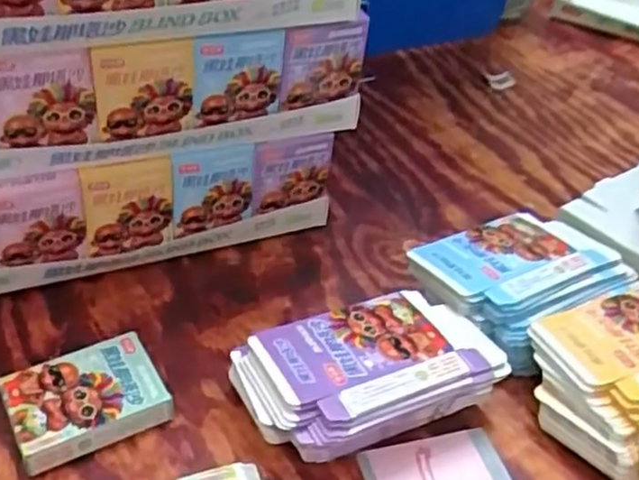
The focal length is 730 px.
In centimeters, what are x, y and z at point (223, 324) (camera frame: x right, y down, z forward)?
(-7.1, 6.2, 53.4)

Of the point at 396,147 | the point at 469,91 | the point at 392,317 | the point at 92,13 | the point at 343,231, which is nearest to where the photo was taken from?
the point at 92,13

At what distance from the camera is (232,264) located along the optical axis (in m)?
0.585

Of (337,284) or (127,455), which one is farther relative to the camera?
(337,284)

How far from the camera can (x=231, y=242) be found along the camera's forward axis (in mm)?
593

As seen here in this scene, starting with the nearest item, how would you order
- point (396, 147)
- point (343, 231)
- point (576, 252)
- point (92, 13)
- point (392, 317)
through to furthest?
point (92, 13), point (392, 317), point (576, 252), point (343, 231), point (396, 147)

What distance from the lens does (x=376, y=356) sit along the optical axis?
0.459 m

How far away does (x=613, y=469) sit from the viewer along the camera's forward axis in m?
0.443

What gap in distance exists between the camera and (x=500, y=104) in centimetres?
83.7

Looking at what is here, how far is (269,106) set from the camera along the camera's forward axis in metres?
0.529

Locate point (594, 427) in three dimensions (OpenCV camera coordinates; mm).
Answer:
(169, 115, 453)

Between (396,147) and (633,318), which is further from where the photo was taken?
(396,147)

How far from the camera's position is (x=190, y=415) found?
1.555 ft

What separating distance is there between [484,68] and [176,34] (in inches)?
22.04

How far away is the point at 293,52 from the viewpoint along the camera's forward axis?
0.510 m

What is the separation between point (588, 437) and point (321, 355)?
0.563ft

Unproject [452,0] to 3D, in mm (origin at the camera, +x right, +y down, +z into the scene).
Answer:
(152, -272, 833)

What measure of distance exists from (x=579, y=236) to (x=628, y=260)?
0.041 metres

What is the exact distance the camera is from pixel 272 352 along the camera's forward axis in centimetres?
45.1

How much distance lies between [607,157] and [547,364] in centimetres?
34.3

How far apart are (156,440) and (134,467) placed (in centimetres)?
2.2

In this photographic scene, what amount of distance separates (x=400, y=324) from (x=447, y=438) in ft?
0.259
